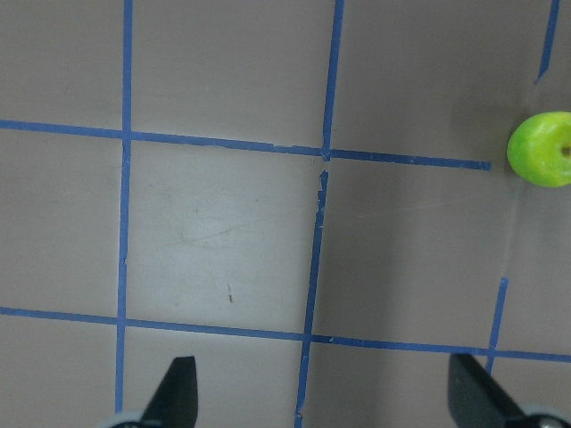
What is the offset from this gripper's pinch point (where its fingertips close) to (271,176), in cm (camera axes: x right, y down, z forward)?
(-3.3, -10.3, 34.0)

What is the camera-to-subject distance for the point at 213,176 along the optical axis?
50.1 centimetres

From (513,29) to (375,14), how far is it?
0.16 metres

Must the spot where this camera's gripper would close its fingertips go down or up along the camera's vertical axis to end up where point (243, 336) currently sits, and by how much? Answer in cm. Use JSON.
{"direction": "down", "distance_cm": 10.2}

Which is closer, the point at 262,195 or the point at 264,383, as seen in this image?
the point at 262,195

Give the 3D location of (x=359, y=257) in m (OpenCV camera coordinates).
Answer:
(0.087, 0.055, 0.517)

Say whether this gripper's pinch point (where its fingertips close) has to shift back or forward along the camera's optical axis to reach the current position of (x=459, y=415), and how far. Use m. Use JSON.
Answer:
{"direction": "back", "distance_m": 0.024}

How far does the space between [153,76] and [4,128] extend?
192mm

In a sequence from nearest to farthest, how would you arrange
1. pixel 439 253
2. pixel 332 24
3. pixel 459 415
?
pixel 459 415 < pixel 332 24 < pixel 439 253

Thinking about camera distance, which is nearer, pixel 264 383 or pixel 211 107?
pixel 211 107

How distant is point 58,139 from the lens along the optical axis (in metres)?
0.49

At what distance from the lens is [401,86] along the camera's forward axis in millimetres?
482

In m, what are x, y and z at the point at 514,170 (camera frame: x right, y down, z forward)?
(0.258, -0.049, 0.473)

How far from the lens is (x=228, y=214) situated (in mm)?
509

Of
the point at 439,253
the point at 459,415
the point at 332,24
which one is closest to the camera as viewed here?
the point at 459,415

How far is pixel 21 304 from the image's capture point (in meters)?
0.53

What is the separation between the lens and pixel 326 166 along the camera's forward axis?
498 millimetres

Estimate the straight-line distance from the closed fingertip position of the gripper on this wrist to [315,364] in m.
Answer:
0.41

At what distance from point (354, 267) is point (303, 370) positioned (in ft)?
0.51

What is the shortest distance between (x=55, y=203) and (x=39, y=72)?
15.6 centimetres

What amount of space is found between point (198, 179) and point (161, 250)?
0.334 ft

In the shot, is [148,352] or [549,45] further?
[148,352]

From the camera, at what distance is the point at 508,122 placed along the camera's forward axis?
1.601 ft

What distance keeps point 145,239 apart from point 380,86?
1.113 ft

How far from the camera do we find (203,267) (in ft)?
1.71

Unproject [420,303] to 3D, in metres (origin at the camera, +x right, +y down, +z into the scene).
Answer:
(0.167, 0.115, 0.526)

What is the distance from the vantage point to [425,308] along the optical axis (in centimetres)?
52.7
